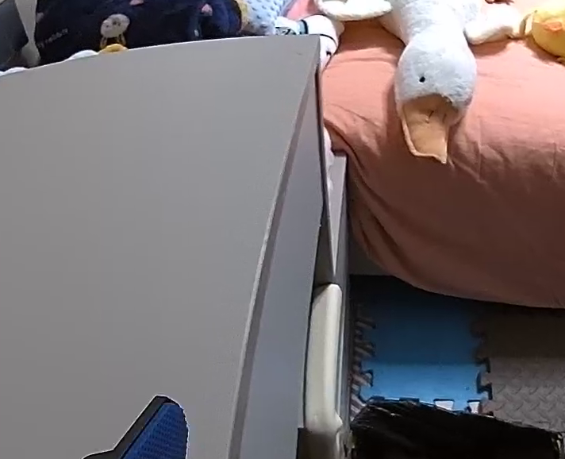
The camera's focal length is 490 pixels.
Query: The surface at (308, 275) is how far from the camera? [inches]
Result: The surface at (308, 275) is at a depth of 15.4 in.
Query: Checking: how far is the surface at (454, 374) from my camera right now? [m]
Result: The surface at (454, 374) is at a depth of 0.933 m.
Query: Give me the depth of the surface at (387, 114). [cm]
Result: The range from the camera to the surface at (387, 114) is 78.2 cm.
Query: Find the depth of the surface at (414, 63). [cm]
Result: The surface at (414, 63) has a depth from the camera of 74.6 cm.
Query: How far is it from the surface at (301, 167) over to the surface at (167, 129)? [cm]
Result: Measured point to point, the surface at (301, 167) and the surface at (167, 129) are 9.5 cm apart.
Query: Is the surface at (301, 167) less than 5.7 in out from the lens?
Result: No.
